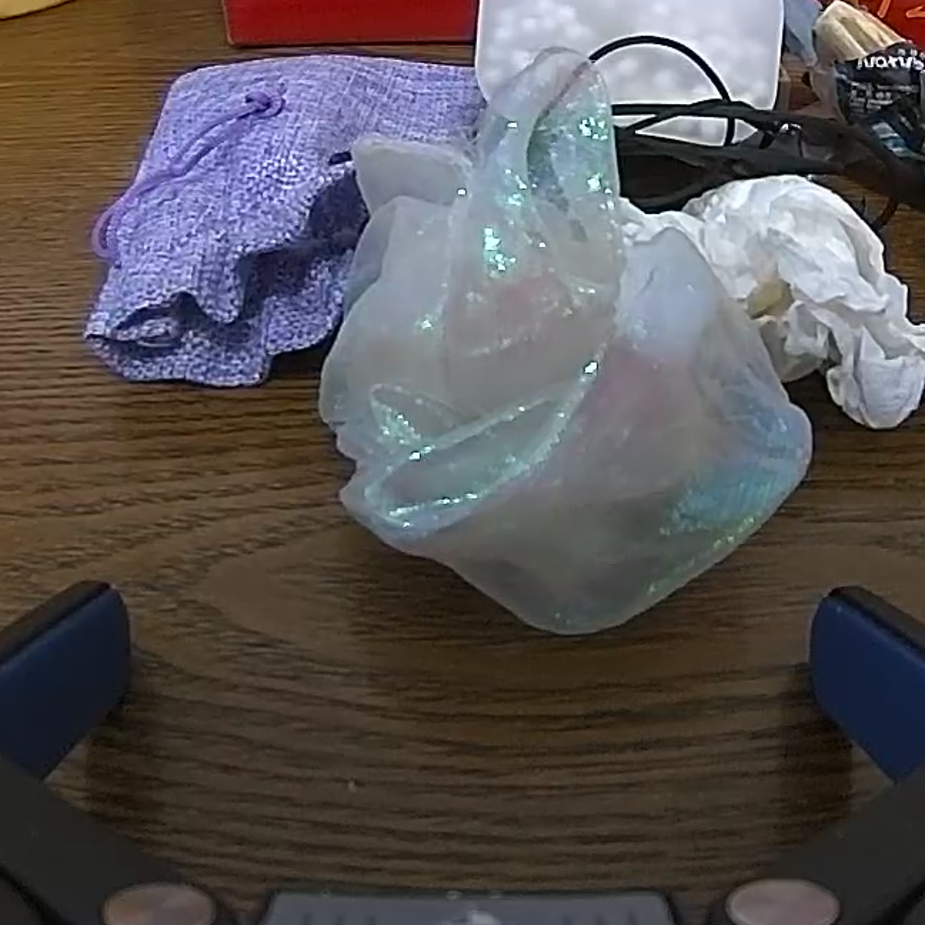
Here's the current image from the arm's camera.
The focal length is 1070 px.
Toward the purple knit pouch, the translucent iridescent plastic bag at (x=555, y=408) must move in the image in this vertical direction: up.
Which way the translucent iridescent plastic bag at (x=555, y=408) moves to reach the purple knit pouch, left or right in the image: left.
